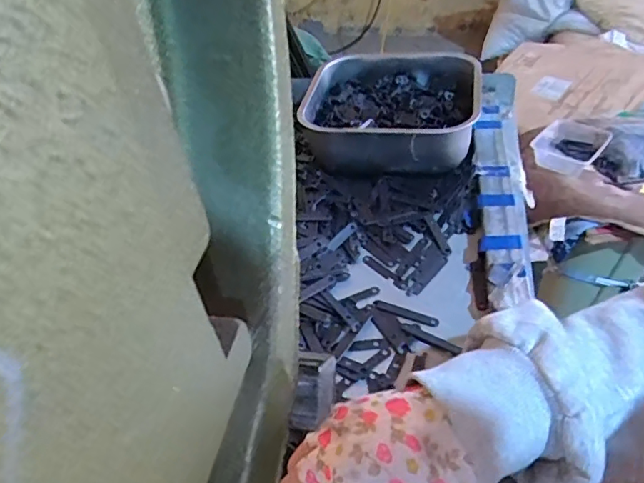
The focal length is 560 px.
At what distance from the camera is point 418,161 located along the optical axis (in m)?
0.540

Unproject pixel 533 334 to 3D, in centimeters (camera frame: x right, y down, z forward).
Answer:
(11.1, 4.9, 29.4)

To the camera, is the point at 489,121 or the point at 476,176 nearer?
the point at 476,176

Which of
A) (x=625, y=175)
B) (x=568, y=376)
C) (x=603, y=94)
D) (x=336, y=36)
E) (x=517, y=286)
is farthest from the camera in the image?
(x=336, y=36)

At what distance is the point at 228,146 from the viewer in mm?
154

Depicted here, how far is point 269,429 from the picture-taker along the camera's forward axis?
0.538 feet

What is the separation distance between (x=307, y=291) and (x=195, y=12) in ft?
1.073

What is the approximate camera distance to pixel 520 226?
47.7 cm

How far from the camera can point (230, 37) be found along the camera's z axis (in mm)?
145

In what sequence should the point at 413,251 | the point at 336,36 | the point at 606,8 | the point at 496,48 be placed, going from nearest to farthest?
the point at 413,251 → the point at 606,8 → the point at 496,48 → the point at 336,36

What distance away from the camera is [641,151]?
1.012 metres

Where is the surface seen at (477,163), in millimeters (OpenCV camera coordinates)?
(151, -75, 543)

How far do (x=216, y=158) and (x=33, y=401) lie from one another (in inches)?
3.84

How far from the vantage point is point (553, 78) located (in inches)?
76.61

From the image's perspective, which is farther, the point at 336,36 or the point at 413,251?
the point at 336,36

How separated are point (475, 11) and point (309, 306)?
259.9cm

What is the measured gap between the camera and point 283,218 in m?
0.156

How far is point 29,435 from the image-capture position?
2.65 inches

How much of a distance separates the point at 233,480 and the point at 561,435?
188 mm

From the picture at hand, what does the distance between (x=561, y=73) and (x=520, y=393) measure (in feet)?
6.401

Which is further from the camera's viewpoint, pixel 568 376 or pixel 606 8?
pixel 606 8

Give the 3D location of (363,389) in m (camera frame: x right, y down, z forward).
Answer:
(0.029, 0.105, 0.397)
